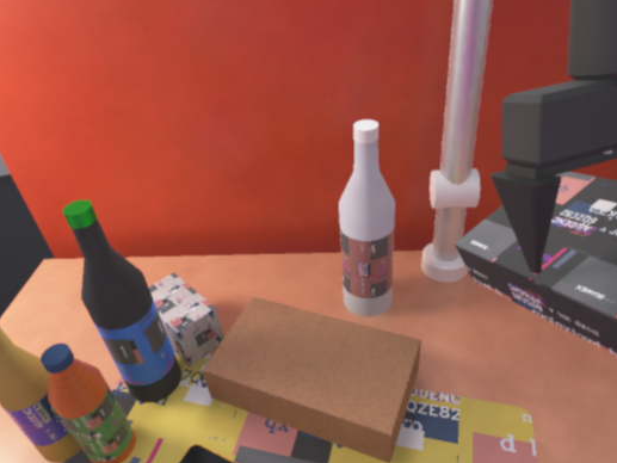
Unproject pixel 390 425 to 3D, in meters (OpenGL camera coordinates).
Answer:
(0.091, -0.215, -0.536)

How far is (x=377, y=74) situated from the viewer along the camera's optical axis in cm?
72.6

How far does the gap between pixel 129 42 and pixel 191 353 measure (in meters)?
0.47

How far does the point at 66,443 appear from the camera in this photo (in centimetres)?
58.1

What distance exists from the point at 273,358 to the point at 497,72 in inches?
20.16

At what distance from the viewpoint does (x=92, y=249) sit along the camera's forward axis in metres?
0.52

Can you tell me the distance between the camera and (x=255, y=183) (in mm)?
852

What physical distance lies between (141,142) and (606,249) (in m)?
0.72

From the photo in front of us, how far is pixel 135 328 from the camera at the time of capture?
0.57 metres

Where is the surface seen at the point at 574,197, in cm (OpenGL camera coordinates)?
(17.0, 2.2, -31.9)

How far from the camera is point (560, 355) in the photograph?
2.200ft

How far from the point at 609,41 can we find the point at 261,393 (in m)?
0.49

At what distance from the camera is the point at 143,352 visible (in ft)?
1.96

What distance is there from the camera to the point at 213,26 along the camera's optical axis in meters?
0.70

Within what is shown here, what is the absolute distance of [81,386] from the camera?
20.00 inches

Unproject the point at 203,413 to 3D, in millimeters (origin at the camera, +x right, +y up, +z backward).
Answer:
(-141, -243, -634)
